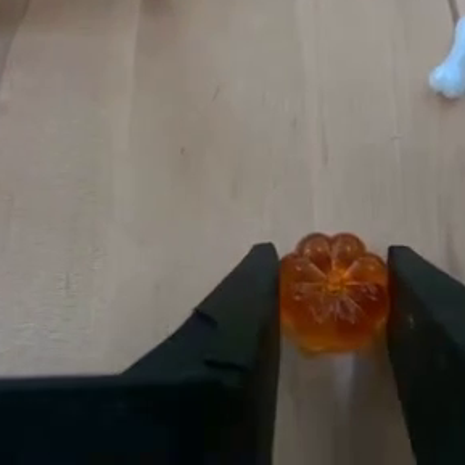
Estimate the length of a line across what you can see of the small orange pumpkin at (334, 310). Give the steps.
Actual span: about 2.3 cm
Edge pixels: (334, 235), (334, 353)
Span in the image = 353 - 235 = 118 px
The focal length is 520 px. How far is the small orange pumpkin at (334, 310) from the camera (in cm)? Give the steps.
Distance = focal length * actual span / span in the image = 520 * 2.3 / 118 = 10.1 cm
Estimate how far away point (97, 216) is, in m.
0.12
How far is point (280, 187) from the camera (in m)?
0.12
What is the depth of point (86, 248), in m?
0.12
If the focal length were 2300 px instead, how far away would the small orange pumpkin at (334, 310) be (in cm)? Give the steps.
Distance = focal length * actual span / span in the image = 2300 * 2.3 / 118 = 44.8 cm
